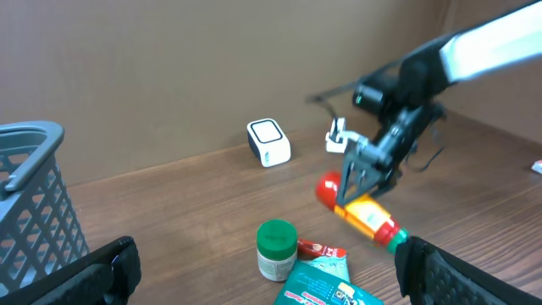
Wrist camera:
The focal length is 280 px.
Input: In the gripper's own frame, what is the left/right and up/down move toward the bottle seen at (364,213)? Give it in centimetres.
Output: right: 14.1 cm, then down: 19.2 cm
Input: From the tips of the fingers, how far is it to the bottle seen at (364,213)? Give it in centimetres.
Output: roughly 35.5 cm
